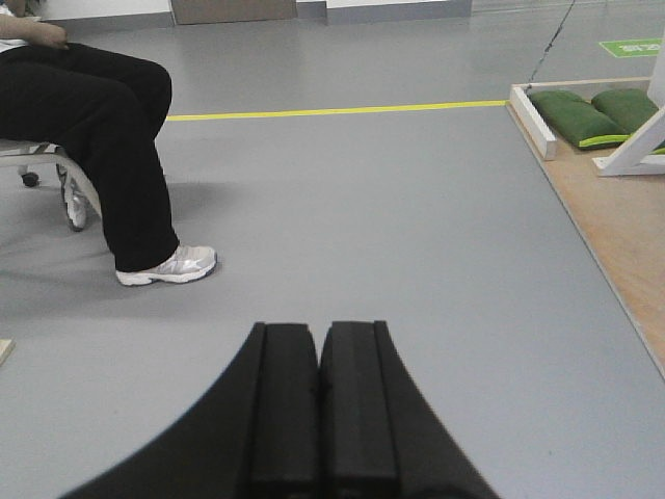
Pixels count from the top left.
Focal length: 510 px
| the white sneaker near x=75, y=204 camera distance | 1.699 m. |
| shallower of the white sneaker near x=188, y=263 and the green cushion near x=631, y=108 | The white sneaker. |
